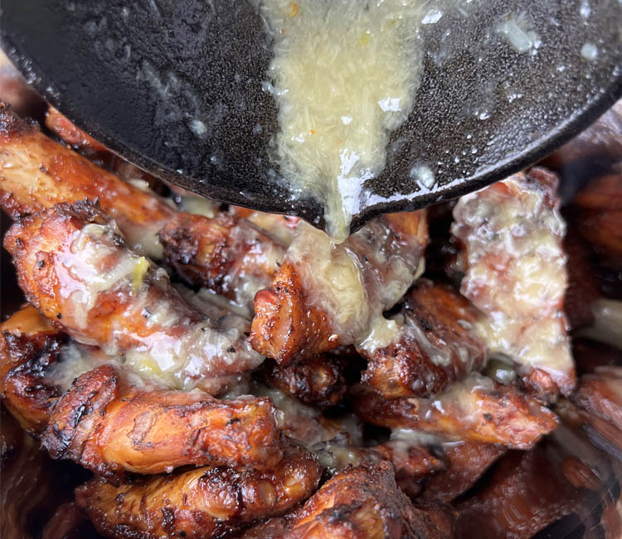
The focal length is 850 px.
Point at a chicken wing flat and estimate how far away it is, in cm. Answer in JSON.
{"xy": [122, 299], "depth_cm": 26.1}
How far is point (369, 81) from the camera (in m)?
0.242
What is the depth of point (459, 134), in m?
0.237
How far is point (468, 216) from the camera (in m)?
0.292
